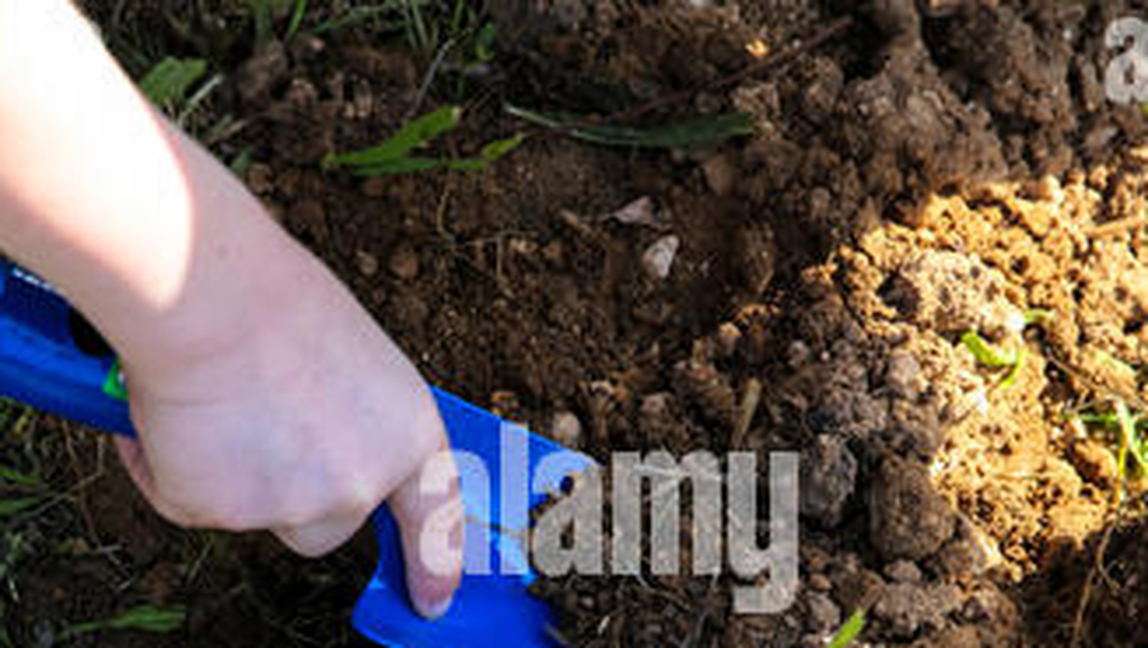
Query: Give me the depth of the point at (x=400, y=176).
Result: around 60.9 centimetres
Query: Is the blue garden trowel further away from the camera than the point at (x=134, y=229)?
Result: yes
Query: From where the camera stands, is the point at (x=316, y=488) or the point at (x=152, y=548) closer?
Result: the point at (x=316, y=488)
